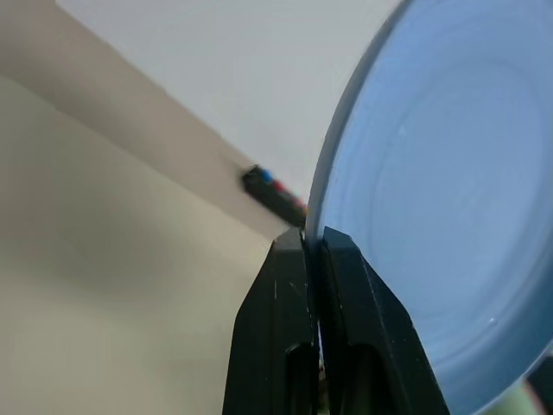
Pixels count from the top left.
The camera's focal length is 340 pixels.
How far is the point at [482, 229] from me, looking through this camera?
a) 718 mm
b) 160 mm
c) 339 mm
b
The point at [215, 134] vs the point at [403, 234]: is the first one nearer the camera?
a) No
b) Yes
a
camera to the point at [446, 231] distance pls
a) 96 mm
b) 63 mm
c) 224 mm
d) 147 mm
d
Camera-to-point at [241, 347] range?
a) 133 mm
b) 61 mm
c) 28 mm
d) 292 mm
b
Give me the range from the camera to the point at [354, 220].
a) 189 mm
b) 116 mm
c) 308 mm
b
